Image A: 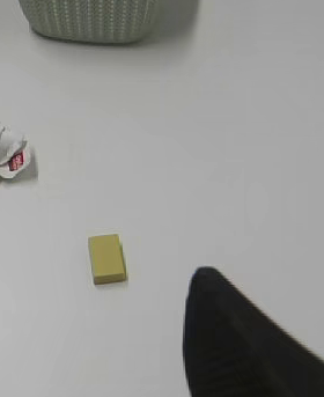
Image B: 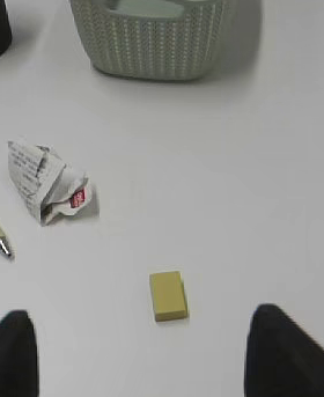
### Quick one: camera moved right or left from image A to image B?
Left

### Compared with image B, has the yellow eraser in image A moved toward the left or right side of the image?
Left

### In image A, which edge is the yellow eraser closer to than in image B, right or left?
Left

